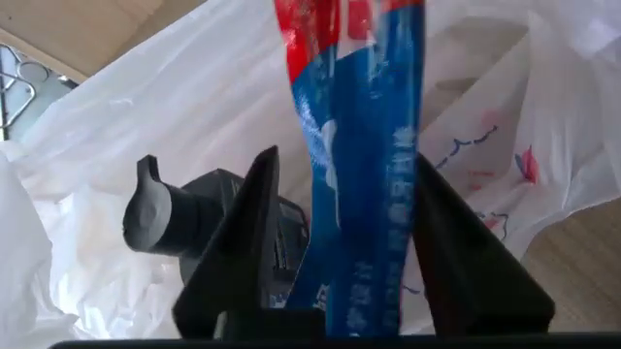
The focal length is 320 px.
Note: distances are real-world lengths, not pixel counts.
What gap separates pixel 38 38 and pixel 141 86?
378 mm

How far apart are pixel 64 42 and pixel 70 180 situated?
0.344m

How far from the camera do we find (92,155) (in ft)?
0.687

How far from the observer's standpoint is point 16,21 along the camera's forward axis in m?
0.401

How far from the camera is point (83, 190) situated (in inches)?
8.60

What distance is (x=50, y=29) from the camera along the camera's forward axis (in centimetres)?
42.1

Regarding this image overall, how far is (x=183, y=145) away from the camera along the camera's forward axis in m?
0.238

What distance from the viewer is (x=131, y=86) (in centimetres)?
18.4

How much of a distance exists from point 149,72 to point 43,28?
37.5cm

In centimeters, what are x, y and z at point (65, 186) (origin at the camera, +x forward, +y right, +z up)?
(21.2, -16.5, -1.0)

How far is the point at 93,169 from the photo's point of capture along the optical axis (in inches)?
8.48

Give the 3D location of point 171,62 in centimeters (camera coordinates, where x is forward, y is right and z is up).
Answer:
(18.4, -8.1, 6.4)

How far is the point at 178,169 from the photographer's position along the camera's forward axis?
24.2 cm

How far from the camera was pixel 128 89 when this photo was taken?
0.184m

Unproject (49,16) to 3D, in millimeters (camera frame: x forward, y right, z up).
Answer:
(412, -340, 202)
